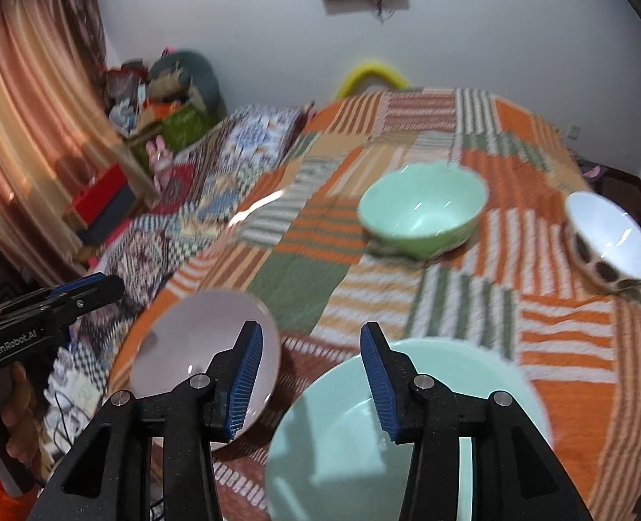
The pale green plate near (x=361, y=456) closer than 0.083 m to the lens?
Answer: No
The point at (x=402, y=126) vs the point at (x=193, y=393): how much deeper into the scene is the first? Use meters.
Answer: 0.507 m
Does the point at (x=399, y=189) fall at a range of less than 0.1 m from the camera?
Answer: No
is the point at (x=142, y=75) more distant from the lens than the point at (x=464, y=413)
Answer: Yes
